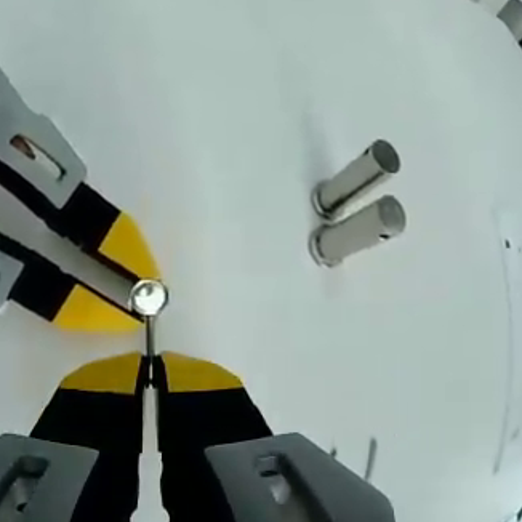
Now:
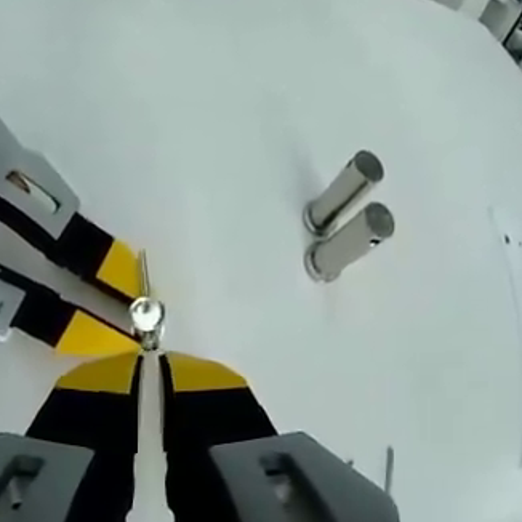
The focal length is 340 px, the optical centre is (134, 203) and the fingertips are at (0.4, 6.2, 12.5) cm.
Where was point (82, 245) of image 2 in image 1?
[86, 216]
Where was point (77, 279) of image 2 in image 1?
[78, 250]
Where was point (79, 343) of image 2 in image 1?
[77, 318]
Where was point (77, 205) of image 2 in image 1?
[84, 174]
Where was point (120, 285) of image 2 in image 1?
[123, 260]
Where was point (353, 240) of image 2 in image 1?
[362, 230]
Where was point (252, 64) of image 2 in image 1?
[268, 33]
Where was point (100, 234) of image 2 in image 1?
[105, 206]
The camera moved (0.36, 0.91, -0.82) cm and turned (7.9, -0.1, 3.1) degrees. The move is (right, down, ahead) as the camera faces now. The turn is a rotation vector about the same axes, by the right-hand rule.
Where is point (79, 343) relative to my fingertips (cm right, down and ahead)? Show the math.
Match in image 1: (77, 318)
Lens distortion: too large to triangulate
Estimated depth ≈ 13.5 cm
Right of the camera ≈ -2.3 cm
Down from the camera ≈ 6.0 cm
Offset = (right, down, depth) - fingertips = (-2.3, 6.0, 13.5) - (0.4, 6.2, 12.5) = (-2.7, -0.2, 1.0) cm
Between the fingers? maybe
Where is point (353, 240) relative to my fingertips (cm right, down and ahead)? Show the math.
Match in image 1: (362, 230)
Lens distortion: too large to triangulate
Estimated depth ≈ 14.2 cm
Right of the camera ≈ 10.8 cm
Down from the camera ≈ 1.8 cm
Offset = (right, down, depth) - fingertips = (10.8, 1.8, 14.2) - (0.4, 6.2, 12.5) = (10.4, -4.4, 1.7) cm
Between the fingers? no
